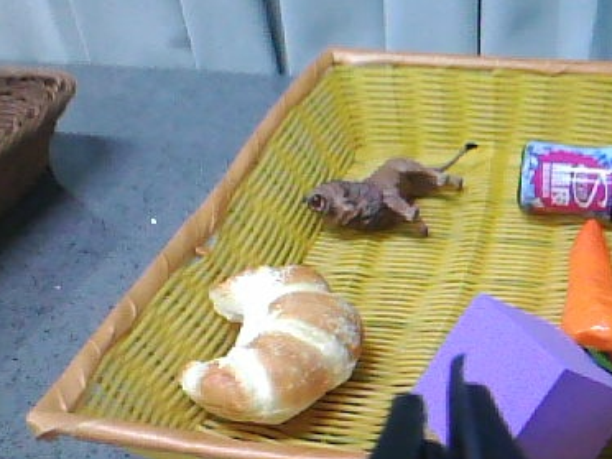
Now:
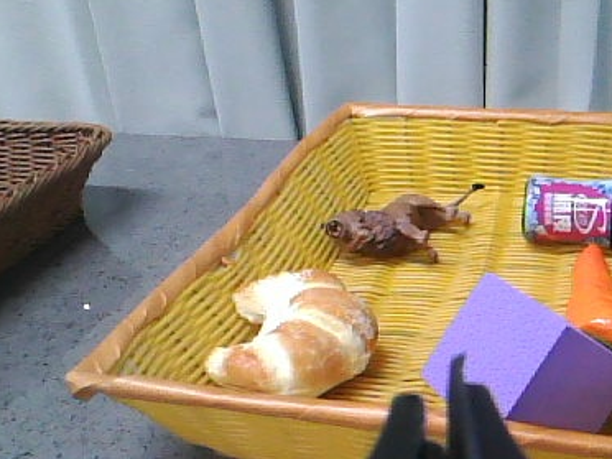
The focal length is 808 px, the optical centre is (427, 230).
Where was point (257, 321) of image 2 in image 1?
[236, 320]
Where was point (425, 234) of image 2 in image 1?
[414, 210]
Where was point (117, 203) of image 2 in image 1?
[88, 155]
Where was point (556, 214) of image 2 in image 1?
[554, 187]
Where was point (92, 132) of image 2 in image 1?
[54, 82]
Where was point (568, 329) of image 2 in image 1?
[565, 370]
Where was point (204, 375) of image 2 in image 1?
[179, 390]
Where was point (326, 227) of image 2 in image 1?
[309, 202]
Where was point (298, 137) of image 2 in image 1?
[278, 74]
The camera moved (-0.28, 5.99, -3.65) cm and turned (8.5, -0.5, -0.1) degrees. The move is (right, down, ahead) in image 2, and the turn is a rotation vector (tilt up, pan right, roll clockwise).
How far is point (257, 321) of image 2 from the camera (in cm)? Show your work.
In image 1: (236, 320)
Lens distortion: small
Without the rotation = (236, 320) rotated by (-8.5, 0.5, 0.1) degrees = (238, 444)
Parallax in y = 444 - 321 = 123 px
Pixels from centre = 444 - 230 = 214 px
Depth = (focal length * move down - pixels from centre * move ahead) / parallax = (808 * 5.99 - 214 * (-3.65)) / 123 = (4839.92 - (-781.1)) / 123 = 5621.02 / 123 = 45.7 cm
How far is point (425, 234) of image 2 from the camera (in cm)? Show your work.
In image 1: (414, 210)
Lens distortion: small
Without the rotation = (414, 210) rotated by (-8.5, 0.5, 0.1) degrees = (421, 330)
Parallax in y = 330 - 234 = 96 px
Pixels from centre = 330 - 230 = 100 px
Depth = (focal length * move down - pixels from centre * move ahead) / parallax = (808 * 5.99 - 100 * (-3.65)) / 96 = (4839.92 - (-365)) / 96 = 5204.92 / 96 = 54.2 cm
